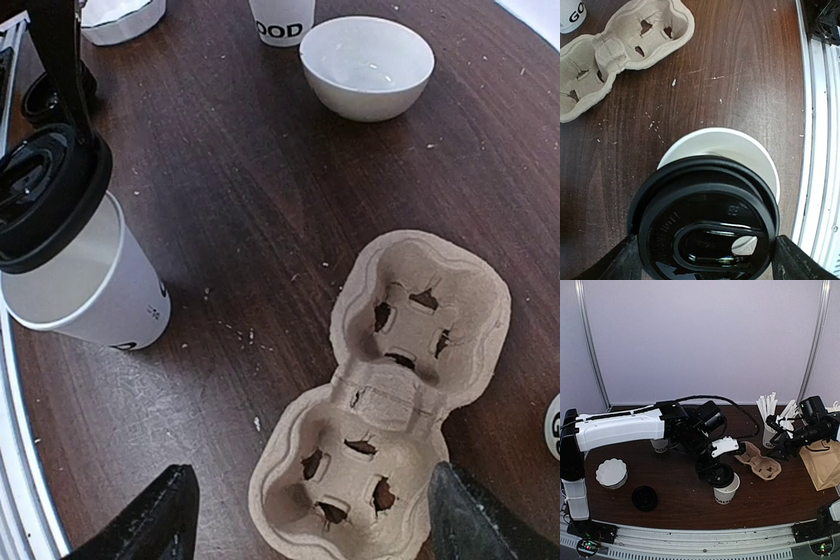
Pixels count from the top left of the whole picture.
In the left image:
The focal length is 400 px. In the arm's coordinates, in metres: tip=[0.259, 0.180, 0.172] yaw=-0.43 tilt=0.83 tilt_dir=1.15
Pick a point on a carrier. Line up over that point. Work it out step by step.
Carrier: at (406, 385)
Going straight down, the gripper lands at: (317, 461)
Gap right in the image ≈ 0.053 m
Gap up in the image ≈ 0.043 m
Image right, in the arm's axes = (cos(yaw), sin(yaw)) = (cos(-0.43), sin(-0.43)) = (0.909, -0.417)
Image up, in the arm's axes = (-sin(yaw), cos(yaw)) = (0.417, 0.909)
Move = gap right × image right + gap up × image up = 0.053 × (0.909, -0.417) + 0.043 × (0.417, 0.909) = (0.066, 0.017) m
Target = tip + move = (0.259, 0.180) + (0.066, 0.017) = (0.325, 0.197) m
Length of the move = √(0.066² + 0.017²) = 0.068 m
Lined up already (within 0.02 m)? 0.068 ≥ 0.02, so no
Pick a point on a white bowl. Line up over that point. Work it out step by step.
White bowl: at (366, 64)
Going straight down, the gripper lands at: (317, 461)
Gap right in the image ≈ 0.057 m
Gap up in the image ≈ 0.343 m
Image right, in the arm's axes = (cos(yaw), sin(yaw)) = (cos(-0.43), sin(-0.43)) = (0.909, -0.417)
Image up, in the arm's axes = (-sin(yaw), cos(yaw)) = (0.417, 0.909)
Move = gap right × image right + gap up × image up = 0.057 × (0.909, -0.417) + 0.343 × (0.417, 0.909) = (0.195, 0.288) m
Target = tip + move = (0.259, 0.180) + (0.195, 0.288) = (0.454, 0.468) m
Length of the move = √(0.195² + 0.288²) = 0.348 m
Lined up already (within 0.02 m)? 0.348 ≥ 0.02, so no
